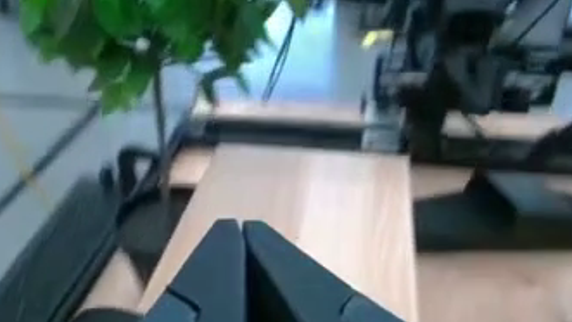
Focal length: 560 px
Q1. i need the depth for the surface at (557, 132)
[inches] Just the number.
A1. 32.3

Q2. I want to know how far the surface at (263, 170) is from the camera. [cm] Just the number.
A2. 58.4

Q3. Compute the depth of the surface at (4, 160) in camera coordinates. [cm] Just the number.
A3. 253.5

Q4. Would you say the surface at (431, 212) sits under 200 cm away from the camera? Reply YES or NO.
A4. YES

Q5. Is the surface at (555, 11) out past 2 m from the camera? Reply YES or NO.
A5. NO

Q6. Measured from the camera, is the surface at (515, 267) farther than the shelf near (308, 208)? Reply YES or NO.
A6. YES

